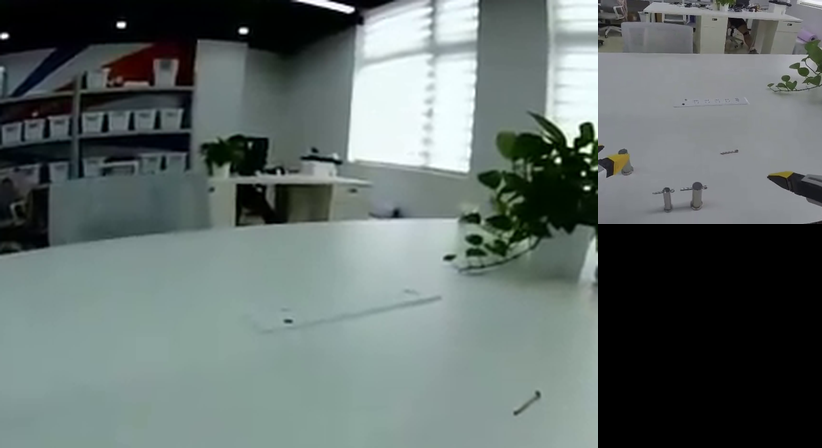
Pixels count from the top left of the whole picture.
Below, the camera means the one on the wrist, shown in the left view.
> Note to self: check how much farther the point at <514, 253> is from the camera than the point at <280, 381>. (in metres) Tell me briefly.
By about 0.45 metres.
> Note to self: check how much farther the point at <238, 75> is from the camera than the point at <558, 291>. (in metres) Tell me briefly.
By about 4.61 metres.
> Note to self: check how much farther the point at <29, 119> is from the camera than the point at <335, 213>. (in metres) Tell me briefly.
By about 0.82 metres.
